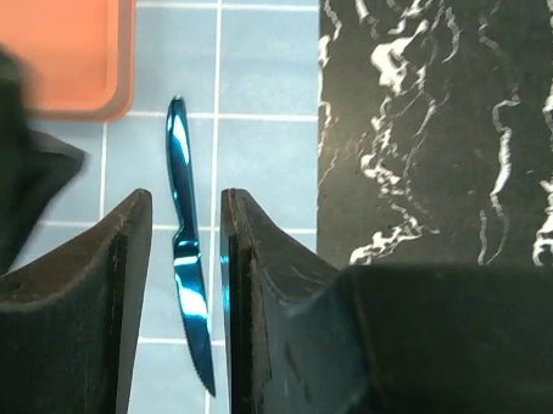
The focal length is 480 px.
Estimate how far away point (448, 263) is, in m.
0.346
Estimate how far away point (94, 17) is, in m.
0.340
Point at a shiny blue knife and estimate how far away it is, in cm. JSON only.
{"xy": [188, 266], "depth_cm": 34.7}
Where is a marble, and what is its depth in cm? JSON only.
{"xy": [461, 42], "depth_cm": 35.2}
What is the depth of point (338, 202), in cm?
34.9
